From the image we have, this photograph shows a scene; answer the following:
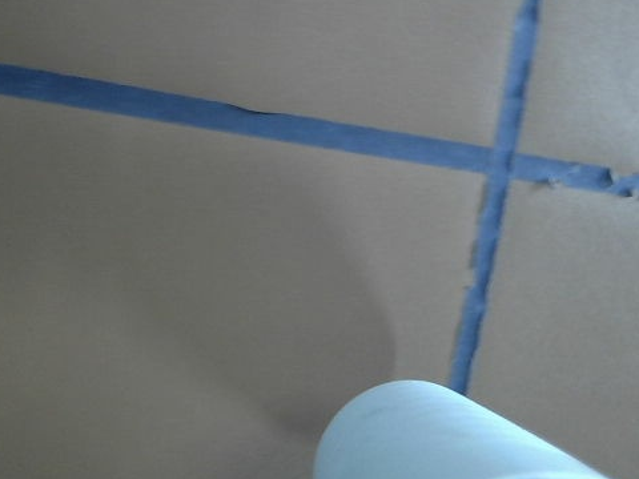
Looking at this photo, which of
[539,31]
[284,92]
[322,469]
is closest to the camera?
[322,469]

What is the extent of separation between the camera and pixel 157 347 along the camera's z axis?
21.1 centimetres

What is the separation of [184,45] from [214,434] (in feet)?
0.442

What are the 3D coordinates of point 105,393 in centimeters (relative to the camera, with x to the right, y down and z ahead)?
(-7.3, 5.2, 20.9)

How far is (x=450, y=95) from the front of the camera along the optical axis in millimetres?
226

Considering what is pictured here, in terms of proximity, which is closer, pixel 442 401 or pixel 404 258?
pixel 442 401

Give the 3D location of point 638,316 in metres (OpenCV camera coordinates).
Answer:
(0.128, 0.031, 0.259)

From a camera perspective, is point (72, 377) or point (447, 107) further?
point (447, 107)

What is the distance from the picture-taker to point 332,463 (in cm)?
18.1

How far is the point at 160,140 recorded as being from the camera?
20.2 cm

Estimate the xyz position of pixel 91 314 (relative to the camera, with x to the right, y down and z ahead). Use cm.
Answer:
(-7.6, 2.5, 20.4)

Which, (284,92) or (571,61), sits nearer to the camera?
(284,92)

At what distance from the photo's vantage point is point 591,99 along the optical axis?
24.1cm

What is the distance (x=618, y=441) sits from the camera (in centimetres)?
26.5

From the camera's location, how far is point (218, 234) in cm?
21.2

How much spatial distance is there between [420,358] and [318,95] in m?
0.104

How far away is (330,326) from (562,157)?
10.9 cm

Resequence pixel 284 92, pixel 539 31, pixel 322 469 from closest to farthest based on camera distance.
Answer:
1. pixel 322 469
2. pixel 284 92
3. pixel 539 31

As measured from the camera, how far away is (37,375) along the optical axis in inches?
7.97

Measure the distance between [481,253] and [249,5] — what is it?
12.3cm

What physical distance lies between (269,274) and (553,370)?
0.121m

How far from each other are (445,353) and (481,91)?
9.8 cm

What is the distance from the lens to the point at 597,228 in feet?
0.817
